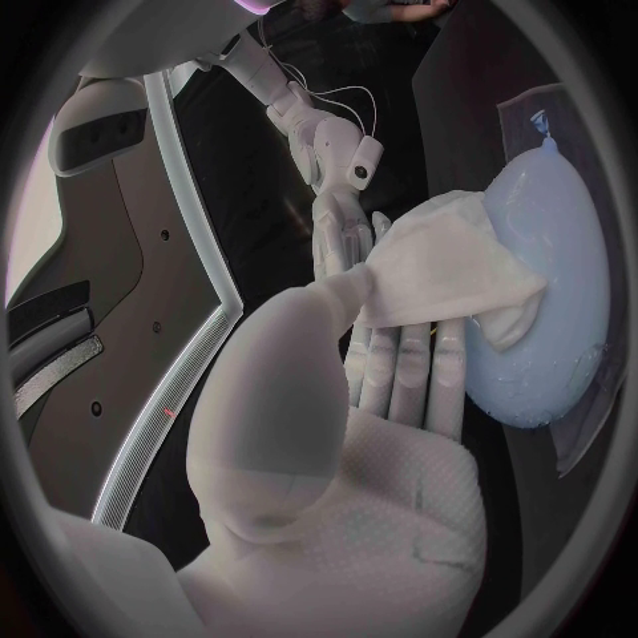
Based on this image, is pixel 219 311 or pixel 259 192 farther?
pixel 219 311

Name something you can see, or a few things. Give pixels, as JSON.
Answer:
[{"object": "balloon", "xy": [552, 287]}, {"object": "mask", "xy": [451, 274]}]

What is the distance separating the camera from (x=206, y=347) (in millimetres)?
1365

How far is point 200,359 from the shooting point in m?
1.30

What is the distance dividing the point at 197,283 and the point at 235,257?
38.0cm

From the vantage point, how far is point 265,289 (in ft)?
5.00

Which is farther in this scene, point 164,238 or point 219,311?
point 219,311

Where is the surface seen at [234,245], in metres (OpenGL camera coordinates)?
(-0.728, 0.504, -1.369)

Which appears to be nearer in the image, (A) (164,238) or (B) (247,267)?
(A) (164,238)

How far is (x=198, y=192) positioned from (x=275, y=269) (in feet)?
2.79

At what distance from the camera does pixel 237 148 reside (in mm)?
919

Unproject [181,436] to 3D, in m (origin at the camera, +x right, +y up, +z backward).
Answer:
(-1.030, -0.688, -0.988)

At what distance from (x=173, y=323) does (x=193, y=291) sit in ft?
0.86

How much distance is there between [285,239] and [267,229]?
0.482ft

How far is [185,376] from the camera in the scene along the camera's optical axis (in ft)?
3.86

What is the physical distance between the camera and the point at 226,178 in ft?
3.46

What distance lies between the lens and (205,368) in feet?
4.43

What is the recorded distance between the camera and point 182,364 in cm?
115.6
